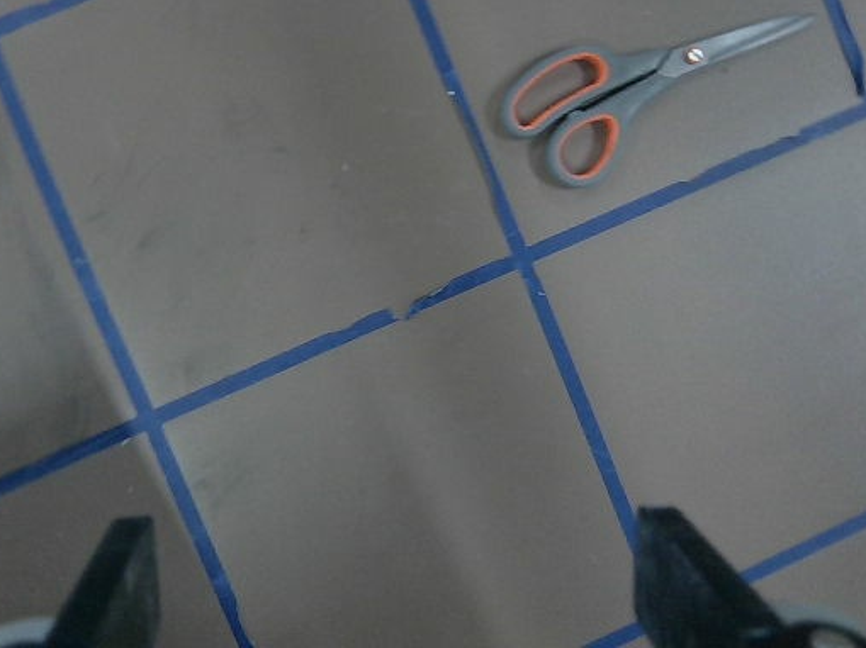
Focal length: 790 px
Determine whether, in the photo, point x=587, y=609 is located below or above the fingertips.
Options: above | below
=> below
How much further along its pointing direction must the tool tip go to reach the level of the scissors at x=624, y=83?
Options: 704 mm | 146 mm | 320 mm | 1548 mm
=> 320 mm
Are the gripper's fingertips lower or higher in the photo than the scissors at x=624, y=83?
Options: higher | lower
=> lower
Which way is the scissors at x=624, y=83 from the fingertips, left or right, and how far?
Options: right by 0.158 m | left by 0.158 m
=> right by 0.158 m
